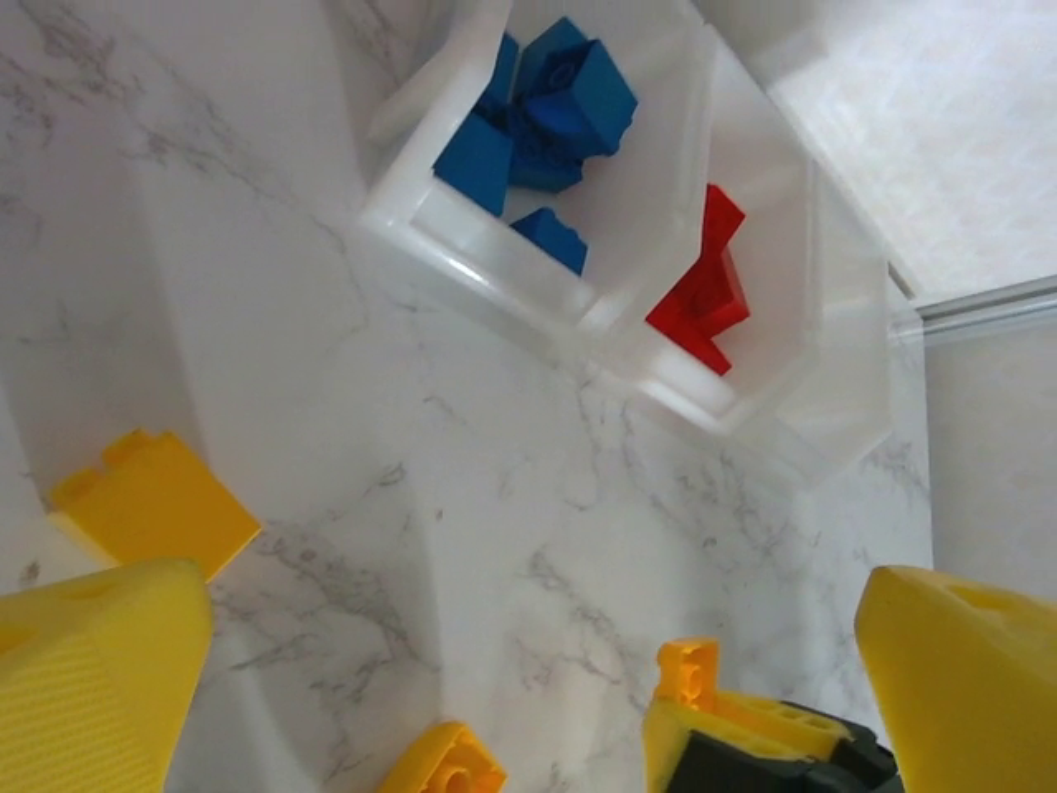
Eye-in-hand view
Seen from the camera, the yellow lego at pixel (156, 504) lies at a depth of 169 mm.
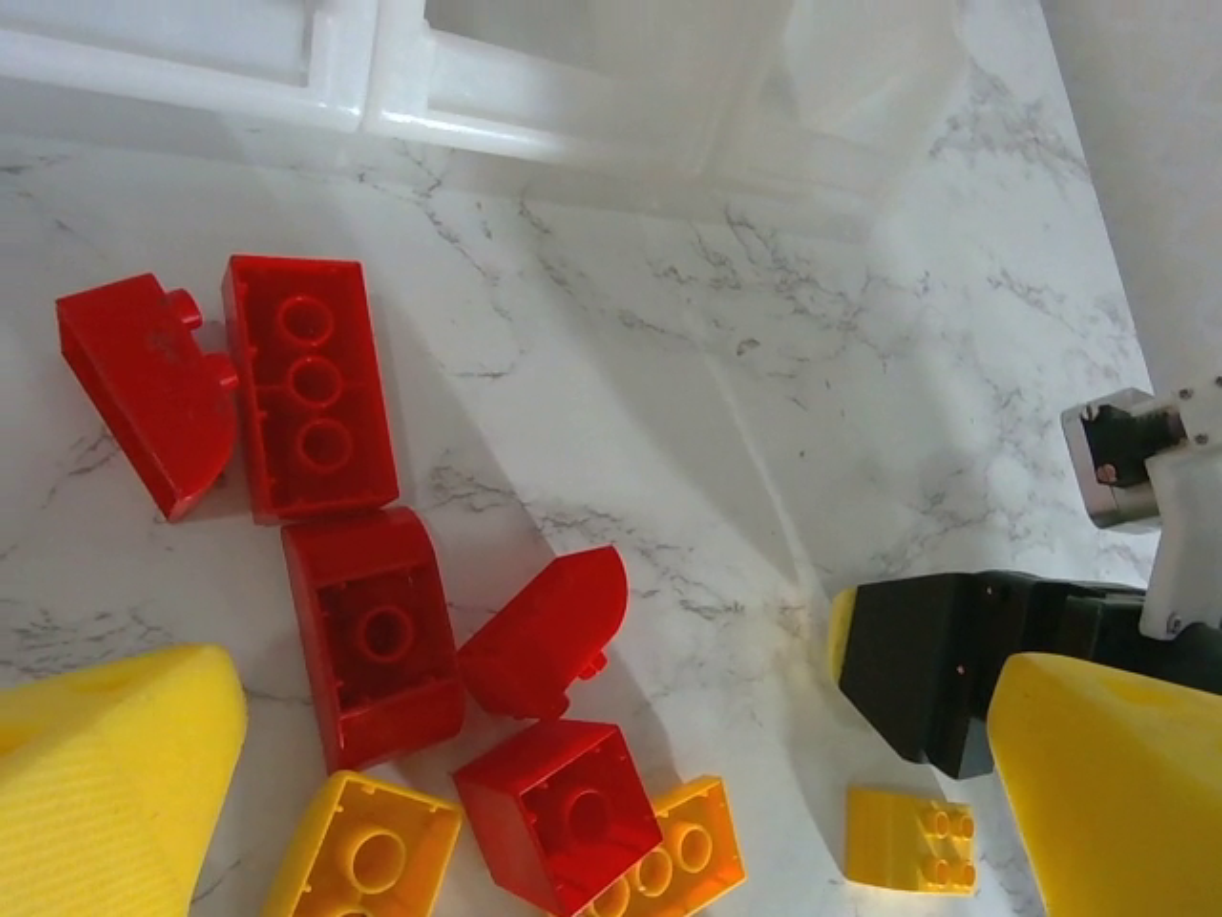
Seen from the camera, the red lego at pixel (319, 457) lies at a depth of 181 mm.
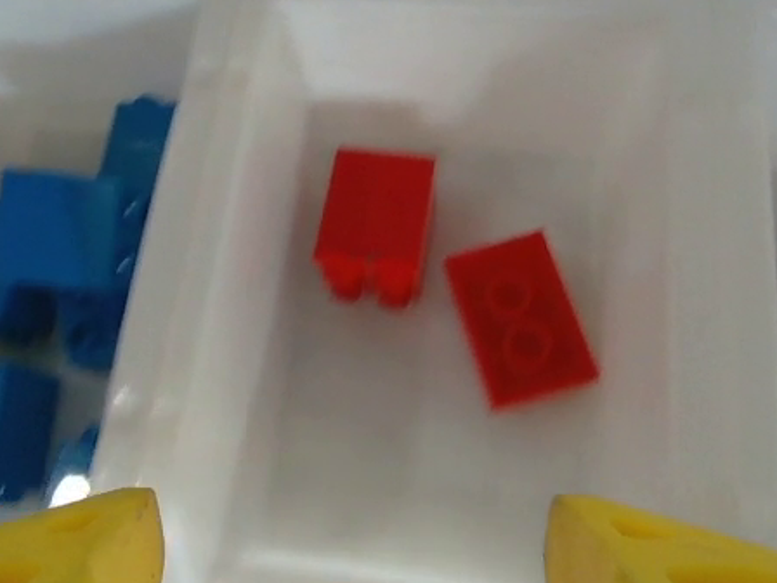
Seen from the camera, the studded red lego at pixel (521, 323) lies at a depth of 201 mm.
